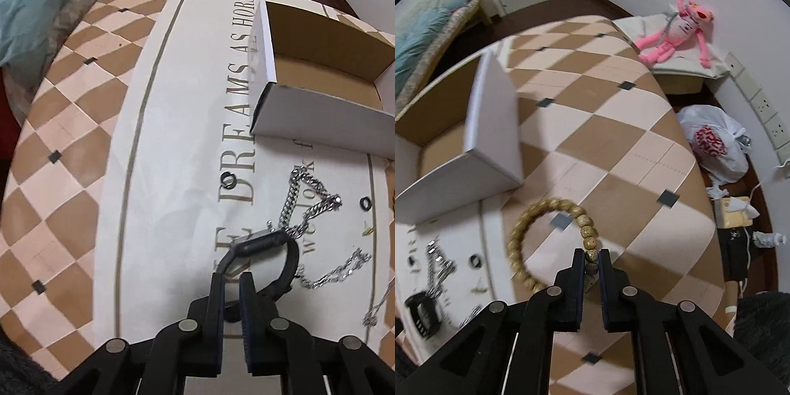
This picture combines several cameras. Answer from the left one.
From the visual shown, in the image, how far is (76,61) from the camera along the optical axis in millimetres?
224

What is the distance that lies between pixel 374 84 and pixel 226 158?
9.26 inches

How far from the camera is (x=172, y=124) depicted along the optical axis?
0.650 feet

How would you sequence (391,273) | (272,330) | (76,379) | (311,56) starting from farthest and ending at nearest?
1. (311,56)
2. (391,273)
3. (272,330)
4. (76,379)

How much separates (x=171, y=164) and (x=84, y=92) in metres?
0.134

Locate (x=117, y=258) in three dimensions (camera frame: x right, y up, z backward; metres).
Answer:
(-0.064, -0.046, -0.172)

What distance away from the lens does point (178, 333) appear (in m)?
0.069

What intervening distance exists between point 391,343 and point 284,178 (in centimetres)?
21.4

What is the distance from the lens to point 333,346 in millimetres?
58

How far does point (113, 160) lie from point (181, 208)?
7.3 cm

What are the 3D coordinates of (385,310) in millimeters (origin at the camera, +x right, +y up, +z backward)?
(184, -110, -155)

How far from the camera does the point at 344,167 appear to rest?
189 millimetres

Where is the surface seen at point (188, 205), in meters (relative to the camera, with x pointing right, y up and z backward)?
(-0.007, -0.006, -0.181)

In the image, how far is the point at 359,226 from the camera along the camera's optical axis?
176 millimetres

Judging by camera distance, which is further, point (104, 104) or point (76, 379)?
point (104, 104)

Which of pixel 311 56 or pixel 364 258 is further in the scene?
pixel 311 56

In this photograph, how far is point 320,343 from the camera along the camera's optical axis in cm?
6.2

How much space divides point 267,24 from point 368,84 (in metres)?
0.176

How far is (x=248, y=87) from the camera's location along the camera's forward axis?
8.22 inches

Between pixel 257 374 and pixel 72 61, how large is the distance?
0.334m

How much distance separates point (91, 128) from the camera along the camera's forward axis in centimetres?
19.9

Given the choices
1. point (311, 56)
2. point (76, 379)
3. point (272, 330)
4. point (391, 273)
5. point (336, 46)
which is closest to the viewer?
point (76, 379)

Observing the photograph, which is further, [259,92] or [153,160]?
[153,160]
